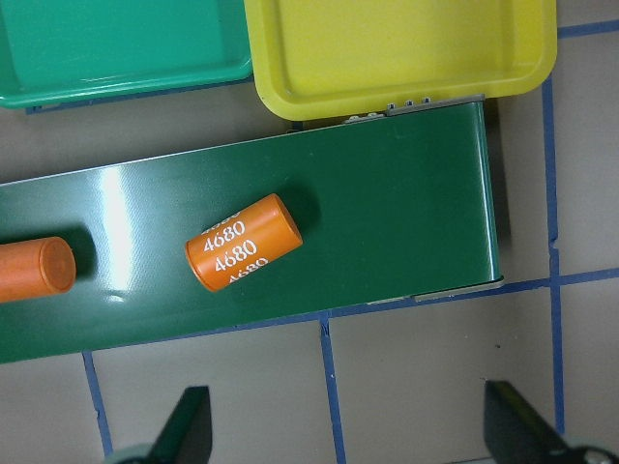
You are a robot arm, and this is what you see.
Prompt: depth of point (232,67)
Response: 39.4 cm.

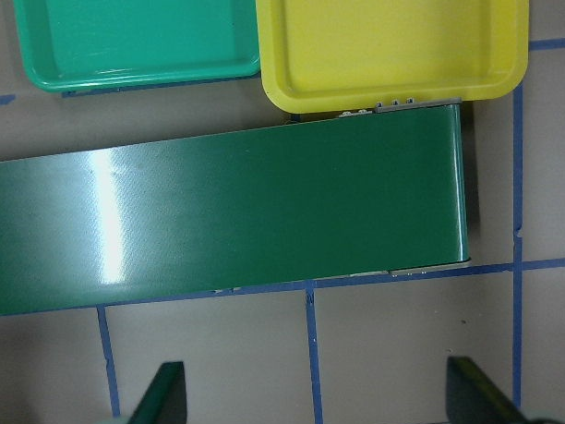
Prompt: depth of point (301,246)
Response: 41.7 cm.

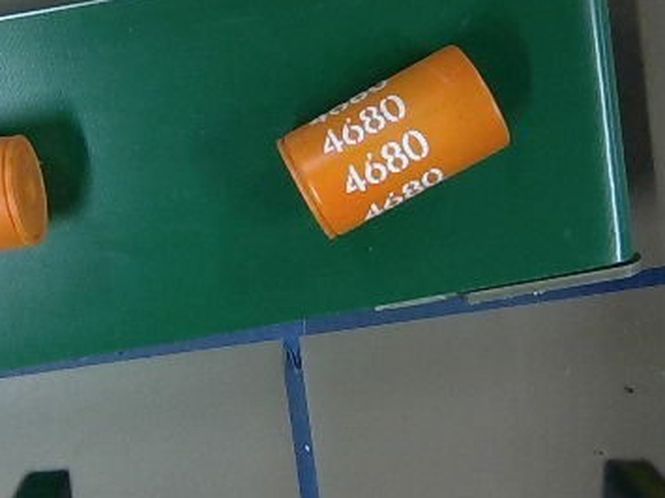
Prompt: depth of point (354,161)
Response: 34.3 cm.

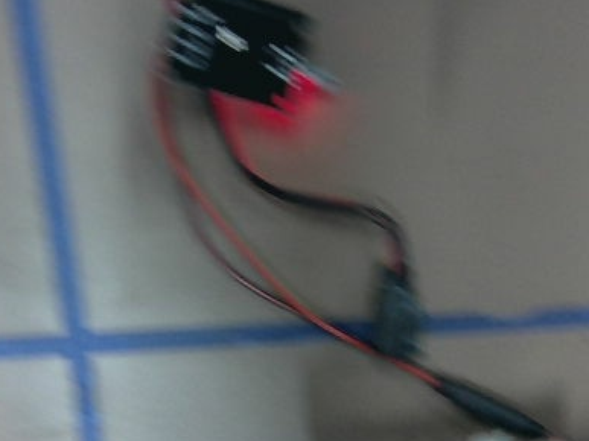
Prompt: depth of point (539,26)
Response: 28.9 cm.

